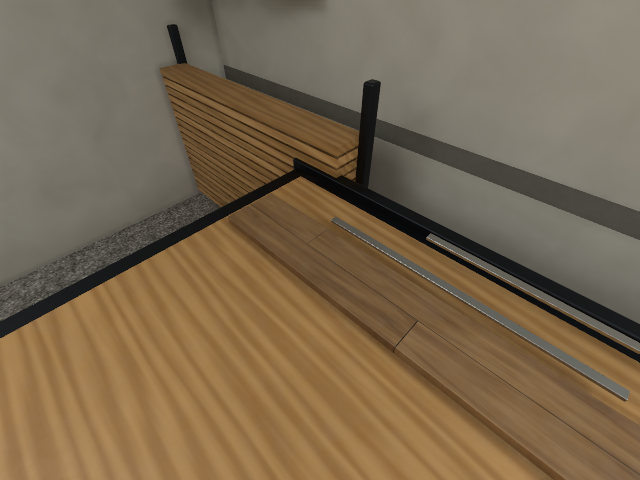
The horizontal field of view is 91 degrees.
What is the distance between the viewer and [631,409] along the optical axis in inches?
29.63

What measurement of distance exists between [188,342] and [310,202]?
72.0 cm

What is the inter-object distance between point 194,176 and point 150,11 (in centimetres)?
114.2

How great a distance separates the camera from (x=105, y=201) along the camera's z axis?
2.300m

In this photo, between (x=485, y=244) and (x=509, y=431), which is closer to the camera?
(x=509, y=431)

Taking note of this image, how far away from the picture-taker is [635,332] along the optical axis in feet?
2.810

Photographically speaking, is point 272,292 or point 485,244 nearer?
point 272,292

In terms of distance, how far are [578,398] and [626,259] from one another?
81.1 centimetres

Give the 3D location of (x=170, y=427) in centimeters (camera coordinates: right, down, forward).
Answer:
(-34.4, 43.1, 72.8)

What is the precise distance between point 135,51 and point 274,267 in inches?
73.66

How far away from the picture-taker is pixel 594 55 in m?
1.005

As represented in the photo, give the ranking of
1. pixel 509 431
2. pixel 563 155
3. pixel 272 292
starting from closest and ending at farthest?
pixel 509 431, pixel 272 292, pixel 563 155

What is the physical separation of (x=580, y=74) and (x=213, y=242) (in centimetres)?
138.1

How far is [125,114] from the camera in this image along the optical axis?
6.972 ft

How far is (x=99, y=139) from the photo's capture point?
2.086 metres

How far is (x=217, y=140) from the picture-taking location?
2073 mm

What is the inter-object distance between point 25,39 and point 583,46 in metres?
2.479

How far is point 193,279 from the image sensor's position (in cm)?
104.4

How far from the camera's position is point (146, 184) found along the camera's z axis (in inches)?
96.73

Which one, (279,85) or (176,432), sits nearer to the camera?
(176,432)

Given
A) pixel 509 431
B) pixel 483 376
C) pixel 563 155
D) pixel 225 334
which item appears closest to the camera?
pixel 509 431

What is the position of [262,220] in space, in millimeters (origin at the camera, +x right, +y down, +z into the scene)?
(-219, -74, 1206)

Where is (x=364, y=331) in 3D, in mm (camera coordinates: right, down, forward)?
(127, 261, 904)
